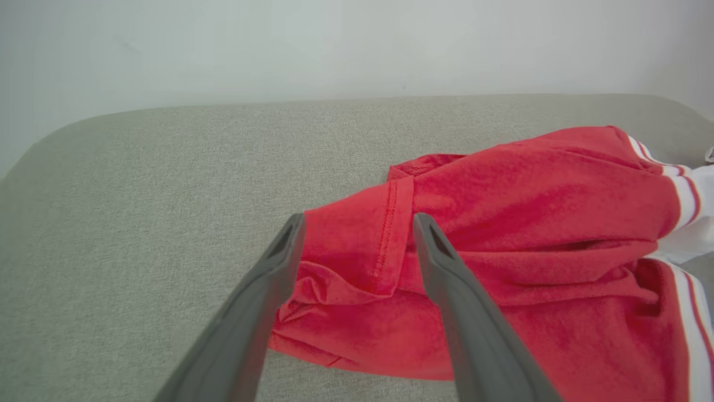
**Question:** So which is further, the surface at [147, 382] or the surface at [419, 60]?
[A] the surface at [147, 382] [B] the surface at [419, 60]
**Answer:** B

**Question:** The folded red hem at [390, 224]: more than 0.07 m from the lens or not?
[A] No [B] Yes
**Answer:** B

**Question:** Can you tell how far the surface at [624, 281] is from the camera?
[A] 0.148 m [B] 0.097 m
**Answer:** A

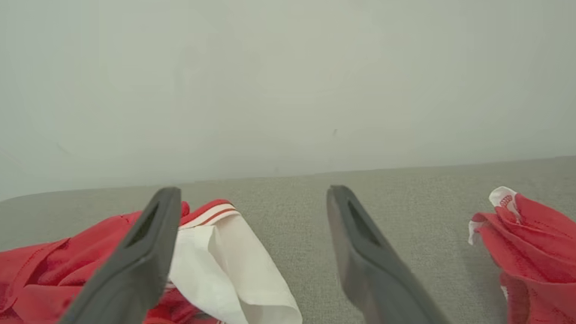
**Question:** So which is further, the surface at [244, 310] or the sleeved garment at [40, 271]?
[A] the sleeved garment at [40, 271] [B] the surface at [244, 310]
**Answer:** A

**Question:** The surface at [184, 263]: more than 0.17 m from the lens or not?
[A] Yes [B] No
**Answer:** A

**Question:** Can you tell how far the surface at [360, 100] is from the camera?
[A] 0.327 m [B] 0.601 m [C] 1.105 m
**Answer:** B

